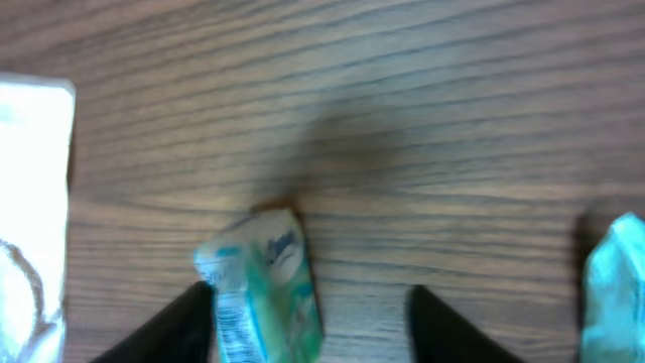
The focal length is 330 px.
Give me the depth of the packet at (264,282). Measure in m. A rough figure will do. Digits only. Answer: 0.11
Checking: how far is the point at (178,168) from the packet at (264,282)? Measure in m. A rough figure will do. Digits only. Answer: 0.08
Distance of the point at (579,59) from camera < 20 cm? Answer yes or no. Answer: yes
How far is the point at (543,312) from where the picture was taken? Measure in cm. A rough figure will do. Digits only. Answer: 15
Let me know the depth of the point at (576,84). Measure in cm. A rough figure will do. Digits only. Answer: 13
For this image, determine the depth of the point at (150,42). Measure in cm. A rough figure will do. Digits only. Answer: 15
